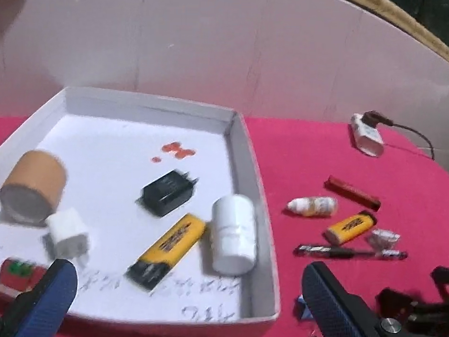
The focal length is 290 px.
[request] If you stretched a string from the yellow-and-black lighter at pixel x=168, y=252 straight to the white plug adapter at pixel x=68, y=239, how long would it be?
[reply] 7.5 centimeters
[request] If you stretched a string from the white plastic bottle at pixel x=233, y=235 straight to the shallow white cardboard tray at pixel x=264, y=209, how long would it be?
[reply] 3.9 centimeters
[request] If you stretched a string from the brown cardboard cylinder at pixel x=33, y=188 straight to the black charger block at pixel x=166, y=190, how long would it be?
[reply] 11.4 centimeters
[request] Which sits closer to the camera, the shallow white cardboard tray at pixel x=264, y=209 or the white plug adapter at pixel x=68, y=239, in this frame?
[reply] the white plug adapter
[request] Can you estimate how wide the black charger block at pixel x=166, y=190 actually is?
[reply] 3.2 centimeters
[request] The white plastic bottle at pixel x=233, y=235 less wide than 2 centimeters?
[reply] no
